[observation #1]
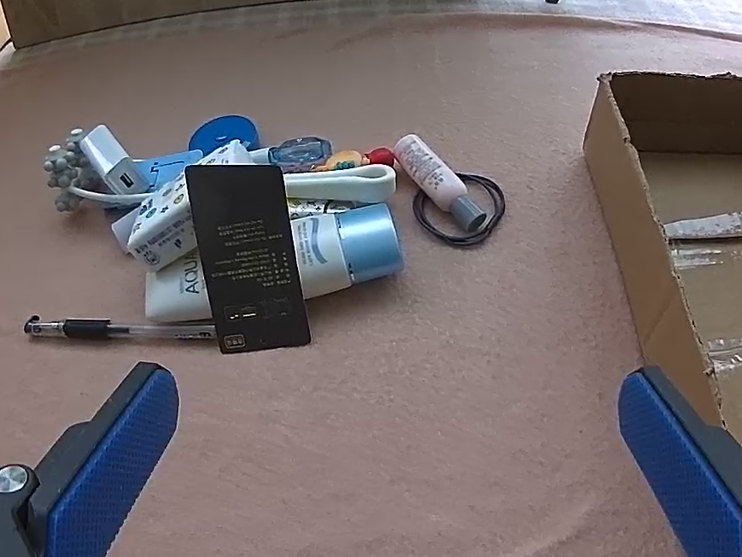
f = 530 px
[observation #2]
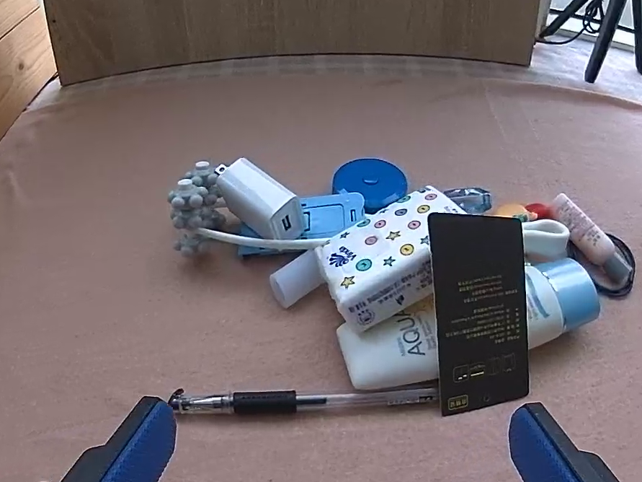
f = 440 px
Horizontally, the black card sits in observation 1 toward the left.
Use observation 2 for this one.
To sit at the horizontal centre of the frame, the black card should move left.
